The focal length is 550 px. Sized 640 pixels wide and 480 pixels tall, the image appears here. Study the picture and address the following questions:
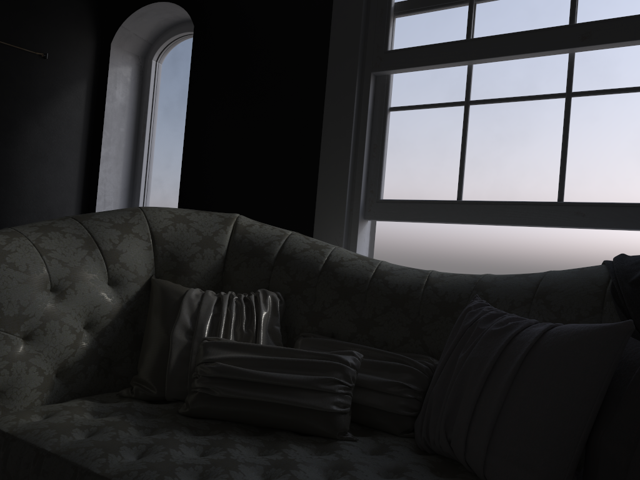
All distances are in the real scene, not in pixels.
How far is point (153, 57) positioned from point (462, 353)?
3580mm

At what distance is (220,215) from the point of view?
93.2 inches

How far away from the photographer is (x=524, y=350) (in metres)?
1.37

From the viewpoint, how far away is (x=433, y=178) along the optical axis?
2598mm

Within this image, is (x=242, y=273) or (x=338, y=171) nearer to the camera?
(x=242, y=273)

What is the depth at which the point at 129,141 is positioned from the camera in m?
4.18

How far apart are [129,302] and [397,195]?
1.34 meters

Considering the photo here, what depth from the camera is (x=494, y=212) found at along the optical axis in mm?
2411

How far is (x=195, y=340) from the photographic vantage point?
6.16ft

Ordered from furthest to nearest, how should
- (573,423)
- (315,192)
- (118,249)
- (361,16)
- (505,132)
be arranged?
1. (315,192)
2. (361,16)
3. (505,132)
4. (118,249)
5. (573,423)

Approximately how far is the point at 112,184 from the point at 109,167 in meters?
0.12

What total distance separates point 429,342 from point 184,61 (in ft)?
10.2

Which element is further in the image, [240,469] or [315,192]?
[315,192]

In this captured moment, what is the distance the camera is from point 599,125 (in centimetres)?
224

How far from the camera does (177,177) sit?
4.03m

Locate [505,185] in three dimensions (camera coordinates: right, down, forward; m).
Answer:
(0.81, -0.28, 2.42)

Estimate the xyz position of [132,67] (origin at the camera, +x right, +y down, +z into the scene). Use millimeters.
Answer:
(-1409, -1380, 4158)

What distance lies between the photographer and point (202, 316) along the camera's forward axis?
1.94 m

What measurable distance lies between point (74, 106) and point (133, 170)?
23.7 inches

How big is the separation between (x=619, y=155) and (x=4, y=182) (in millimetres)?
3443

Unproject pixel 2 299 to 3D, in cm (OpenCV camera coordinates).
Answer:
(-97, 15, 170)

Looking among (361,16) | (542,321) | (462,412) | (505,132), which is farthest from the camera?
(361,16)

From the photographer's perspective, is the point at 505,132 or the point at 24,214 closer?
the point at 505,132
